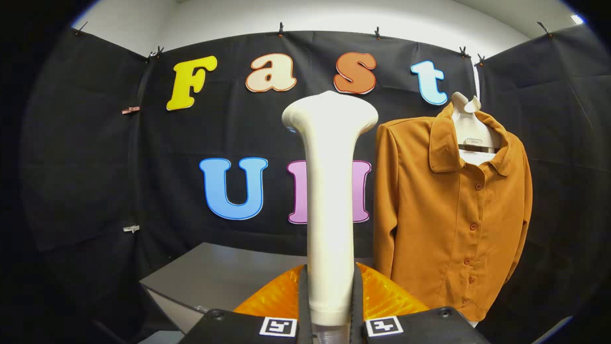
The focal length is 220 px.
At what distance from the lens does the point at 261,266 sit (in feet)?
1.59

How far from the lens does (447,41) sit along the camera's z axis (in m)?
0.85

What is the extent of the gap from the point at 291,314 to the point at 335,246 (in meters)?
0.05

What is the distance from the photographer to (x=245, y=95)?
2.860 ft

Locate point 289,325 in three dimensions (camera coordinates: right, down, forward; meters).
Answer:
(-0.009, 0.067, 0.063)

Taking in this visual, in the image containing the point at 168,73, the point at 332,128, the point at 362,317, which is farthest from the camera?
the point at 168,73

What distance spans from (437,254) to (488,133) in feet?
1.07

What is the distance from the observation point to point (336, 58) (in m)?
0.87

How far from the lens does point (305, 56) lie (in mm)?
875

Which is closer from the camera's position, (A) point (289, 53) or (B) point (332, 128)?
(B) point (332, 128)

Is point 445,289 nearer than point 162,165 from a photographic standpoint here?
Yes

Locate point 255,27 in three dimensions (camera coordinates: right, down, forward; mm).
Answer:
(-299, -865, 871)

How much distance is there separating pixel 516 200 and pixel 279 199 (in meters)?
0.83

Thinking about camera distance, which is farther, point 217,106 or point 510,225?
point 217,106

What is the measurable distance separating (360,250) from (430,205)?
661 mm

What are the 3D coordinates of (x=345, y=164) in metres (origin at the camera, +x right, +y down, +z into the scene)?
(0.026, -0.005, 0.138)

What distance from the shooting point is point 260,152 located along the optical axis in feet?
2.90

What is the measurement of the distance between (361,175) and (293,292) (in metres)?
0.84

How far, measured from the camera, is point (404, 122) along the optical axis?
387 mm

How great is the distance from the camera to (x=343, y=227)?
0.12 m

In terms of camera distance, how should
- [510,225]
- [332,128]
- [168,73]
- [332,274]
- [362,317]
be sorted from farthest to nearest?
[168,73], [510,225], [332,128], [332,274], [362,317]

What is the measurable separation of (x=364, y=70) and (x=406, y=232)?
0.84 metres

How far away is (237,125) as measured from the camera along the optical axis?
2.873 ft
